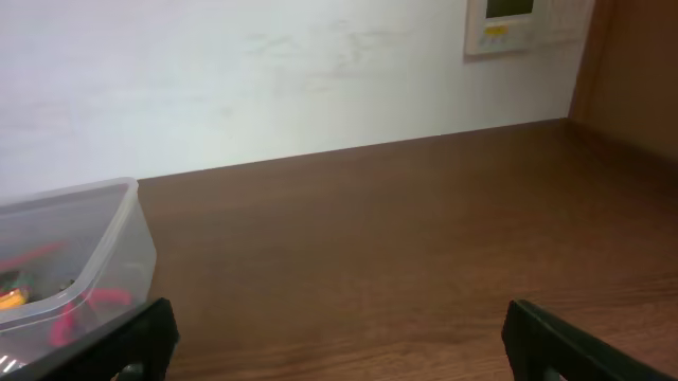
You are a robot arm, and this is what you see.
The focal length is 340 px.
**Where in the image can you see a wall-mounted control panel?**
x=509, y=23

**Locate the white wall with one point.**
x=265, y=74

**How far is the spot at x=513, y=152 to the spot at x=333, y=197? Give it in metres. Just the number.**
0.307

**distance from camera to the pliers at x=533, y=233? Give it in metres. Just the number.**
not found

